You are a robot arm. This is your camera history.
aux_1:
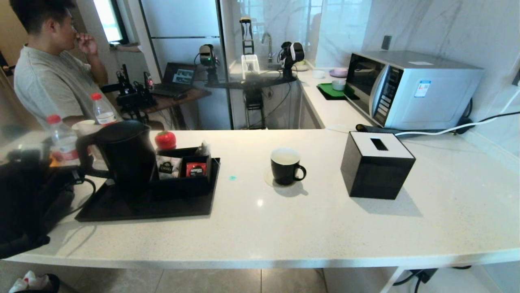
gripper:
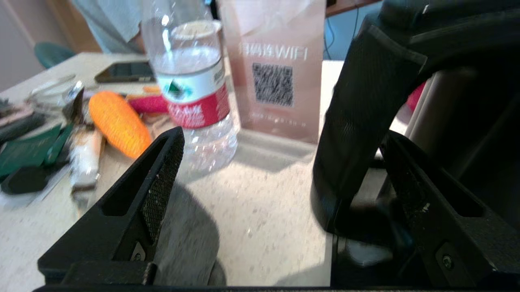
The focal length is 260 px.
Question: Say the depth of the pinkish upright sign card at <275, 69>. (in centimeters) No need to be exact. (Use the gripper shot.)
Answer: 26 cm

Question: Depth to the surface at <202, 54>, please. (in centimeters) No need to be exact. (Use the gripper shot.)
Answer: 23 cm

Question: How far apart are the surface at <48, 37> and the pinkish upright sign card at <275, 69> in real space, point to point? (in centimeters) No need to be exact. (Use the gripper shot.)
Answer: 203 cm

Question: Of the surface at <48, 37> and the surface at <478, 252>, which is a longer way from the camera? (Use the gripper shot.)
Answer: The surface at <48, 37>

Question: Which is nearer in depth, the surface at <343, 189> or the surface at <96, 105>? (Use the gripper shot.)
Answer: The surface at <343, 189>

